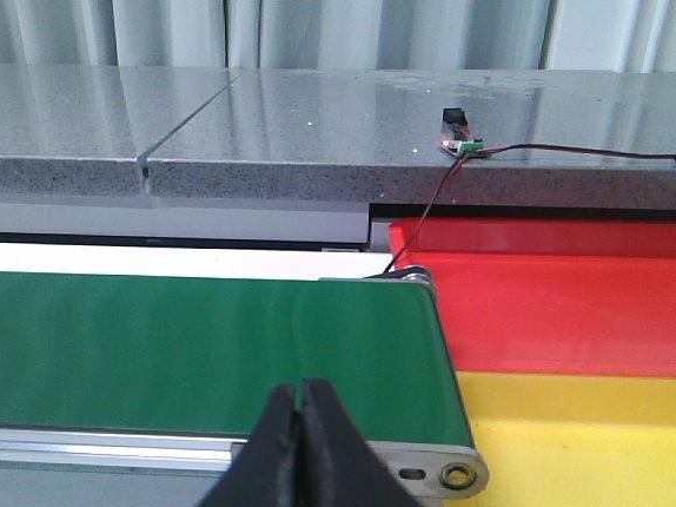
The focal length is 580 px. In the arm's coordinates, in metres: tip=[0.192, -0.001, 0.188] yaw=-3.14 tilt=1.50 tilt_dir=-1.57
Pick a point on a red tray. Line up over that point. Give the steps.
Red tray: pixel (558, 307)
Where the gripper would land: below the picture
Offset right in the picture ≈ 0.215 m
Offset up in the picture ≈ 0.348 m
Picture right, in the arm's axes = (cos(yaw), sin(yaw)) = (cos(-3.14), sin(-3.14)) = (-1.000, -0.002)
Picture up, in the arm's axes = (-sin(yaw), cos(yaw)) = (0.002, -1.000)
Move = offset right × picture right + offset up × picture up = 0.215 × (-1.000, -0.002) + 0.348 × (0.002, -1.000) = (-0.214, -0.348) m
New position = tip + move = (0.192, -0.001) + (-0.214, -0.348) = (-0.022, -0.349) m
Distance to move = √((-0.214)² + (-0.348)²) = 0.409 m
Lined up before the move (within 0.02 m)? 0.409 ≥ 0.02, so no
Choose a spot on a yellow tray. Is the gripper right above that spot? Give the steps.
Yellow tray: pixel (582, 459)
Where the gripper would land: below the picture
Offset right in the picture ≈ 0.157 m
Offset up in the picture ≈ 0.172 m
Picture right, in the arm's axes = (cos(yaw), sin(yaw)) = (cos(-3.14), sin(-3.14)) = (-1.000, -0.002)
Picture up, in the arm's axes = (-sin(yaw), cos(yaw)) = (0.002, -1.000)
Move = offset right × picture right + offset up × picture up = 0.157 × (-1.000, -0.002) + 0.172 × (0.002, -1.000) = (-0.157, -0.172) m
New position = tip + move = (0.192, -0.001) + (-0.157, -0.172) = (0.035, -0.173) m
Distance to move = √((-0.157)² + (-0.172)²) = 0.233 m
Lined up (within 0.02 m)? 0.233 ≥ 0.02, so no
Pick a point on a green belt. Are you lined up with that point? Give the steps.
Green belt: pixel (181, 348)
Where the gripper would land: below the picture
Offset right in the picture ≈ -0.071 m
Offset up in the picture ≈ 0.185 m
Picture right, in the arm's axes = (cos(yaw), sin(yaw)) = (cos(-3.14), sin(-3.14)) = (-1.000, -0.002)
Picture up, in the arm's axes = (-sin(yaw), cos(yaw)) = (0.002, -1.000)
Move = offset right × picture right + offset up × picture up = -0.071 × (-1.000, -0.002) + 0.185 × (0.002, -1.000) = (0.071, -0.185) m
New position = tip + move = (0.192, -0.001) + (0.071, -0.185) = (0.263, -0.186) m
Distance to move = √(0.071² + (-0.185)²) = 0.198 m
Lined up (within 0.02 m)? 0.198 ≥ 0.02, so no
